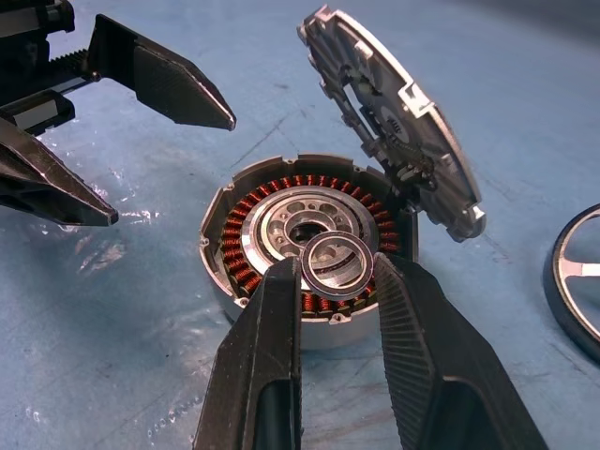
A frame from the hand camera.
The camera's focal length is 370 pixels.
### I'd like to know how much farther the point at [494, 199] is than the point at [556, 358] from where the camera is. I need it in millimetres.
59

### What is the depth value of the point at [406, 222]? I need it in millimetres.
160

### Give me the range from the camera to the point at [41, 57]. I need it in millimetres.
140

### Which one is farther, camera-wise: the point at [568, 206] or the point at [21, 85]?
point at [568, 206]

### What is the depth value of the point at [387, 119]? I need it in millimetres.
124

### Compute the norm of the vector from the point at [568, 206] to the point at [41, 57]. I need it in millimetres.
262

